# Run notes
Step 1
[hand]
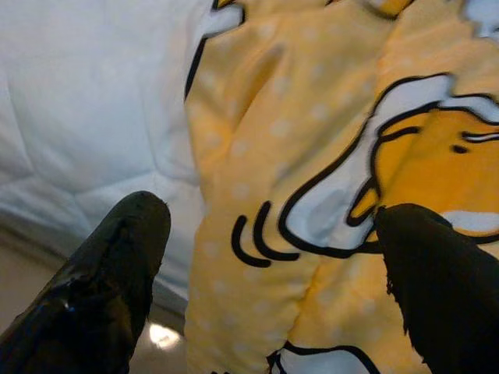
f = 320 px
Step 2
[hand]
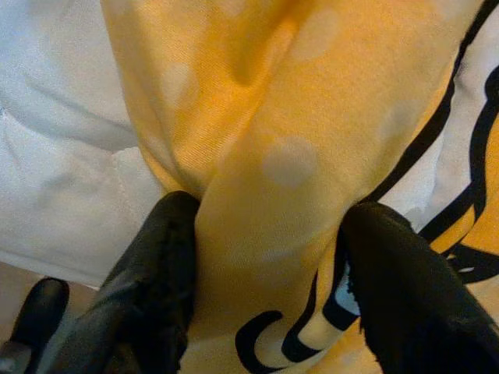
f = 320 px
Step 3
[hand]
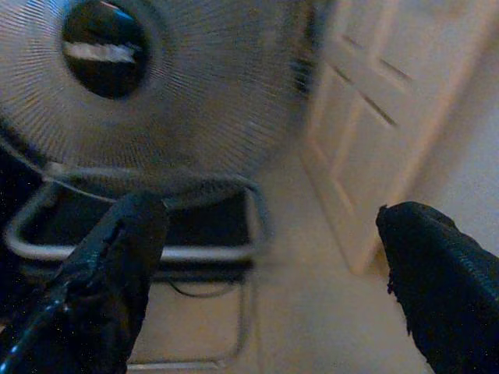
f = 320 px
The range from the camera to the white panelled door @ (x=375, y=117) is 90.6cm.
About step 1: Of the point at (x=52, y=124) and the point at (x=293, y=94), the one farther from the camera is the point at (x=52, y=124).
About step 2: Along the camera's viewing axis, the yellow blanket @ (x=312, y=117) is 6.4cm out.
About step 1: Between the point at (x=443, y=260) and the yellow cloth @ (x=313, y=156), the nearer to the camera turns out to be the point at (x=443, y=260).
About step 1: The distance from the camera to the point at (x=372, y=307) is 21.1cm.
